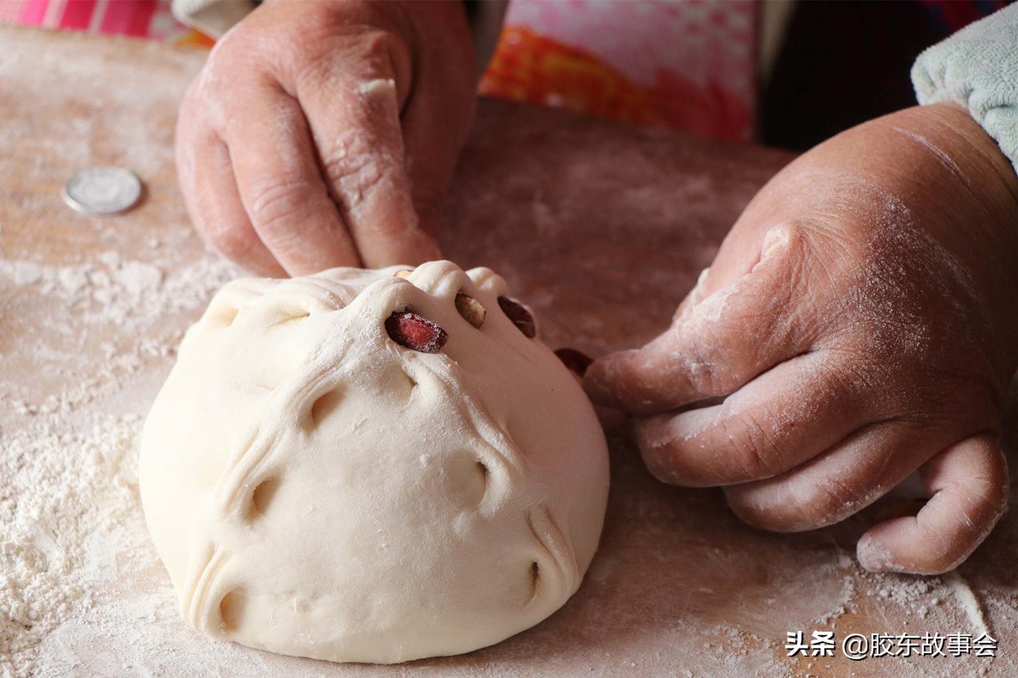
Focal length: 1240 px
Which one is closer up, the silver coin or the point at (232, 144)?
The point at (232, 144).
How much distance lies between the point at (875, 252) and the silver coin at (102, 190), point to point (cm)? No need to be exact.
27 cm.
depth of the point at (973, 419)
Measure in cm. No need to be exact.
33 cm.
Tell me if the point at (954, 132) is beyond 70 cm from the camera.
No.
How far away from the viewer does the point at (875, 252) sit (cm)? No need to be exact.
33 cm.
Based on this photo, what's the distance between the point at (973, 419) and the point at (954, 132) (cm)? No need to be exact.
8 cm.
